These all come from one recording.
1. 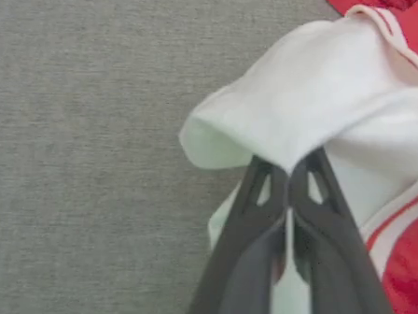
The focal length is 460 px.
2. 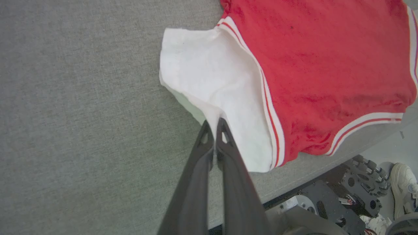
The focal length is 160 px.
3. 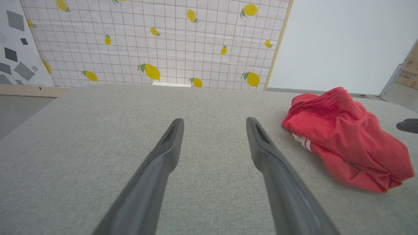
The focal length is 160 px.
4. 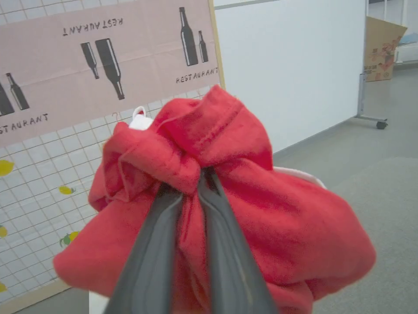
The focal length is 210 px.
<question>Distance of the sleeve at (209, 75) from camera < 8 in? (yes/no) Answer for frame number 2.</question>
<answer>Yes.</answer>
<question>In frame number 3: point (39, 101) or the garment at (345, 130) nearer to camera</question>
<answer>garment at (345, 130)</answer>
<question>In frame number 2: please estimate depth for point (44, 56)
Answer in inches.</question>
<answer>4.9</answer>
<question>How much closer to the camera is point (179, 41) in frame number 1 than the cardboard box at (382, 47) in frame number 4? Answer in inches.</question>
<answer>91.4</answer>
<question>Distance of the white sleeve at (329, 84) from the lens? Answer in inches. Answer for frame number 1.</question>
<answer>4.4</answer>
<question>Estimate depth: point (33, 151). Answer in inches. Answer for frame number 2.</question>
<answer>4.6</answer>
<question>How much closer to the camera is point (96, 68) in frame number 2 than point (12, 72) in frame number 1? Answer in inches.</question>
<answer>3.5</answer>
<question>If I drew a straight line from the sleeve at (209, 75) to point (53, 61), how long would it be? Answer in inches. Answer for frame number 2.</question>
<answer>5.2</answer>
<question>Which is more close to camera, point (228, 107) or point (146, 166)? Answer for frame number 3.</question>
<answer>point (146, 166)</answer>
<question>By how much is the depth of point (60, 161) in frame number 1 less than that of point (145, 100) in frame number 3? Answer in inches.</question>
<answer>5.5</answer>
